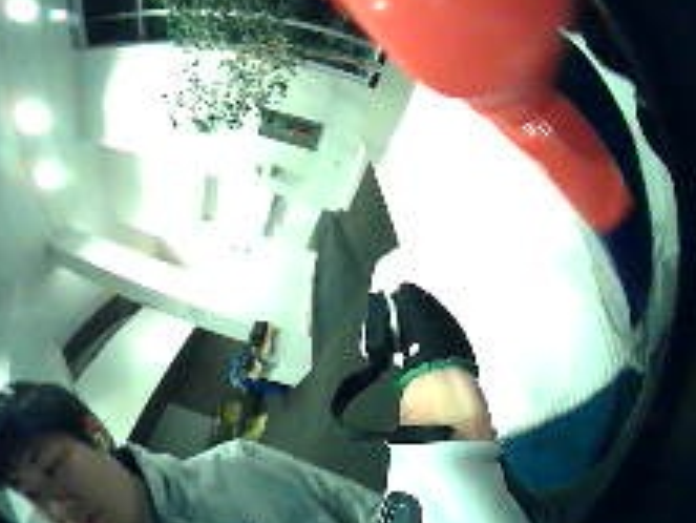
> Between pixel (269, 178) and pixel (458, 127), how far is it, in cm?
Looks like 284.5 centimetres.
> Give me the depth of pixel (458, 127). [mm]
It's about 322 millimetres away.
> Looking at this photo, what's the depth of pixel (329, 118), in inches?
It's about 97.7 inches away.
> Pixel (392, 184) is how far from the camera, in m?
Close to 0.504 metres.
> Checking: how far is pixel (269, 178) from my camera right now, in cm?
Roughly 280.2 centimetres from the viewpoint.
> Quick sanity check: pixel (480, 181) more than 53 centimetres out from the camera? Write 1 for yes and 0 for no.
0
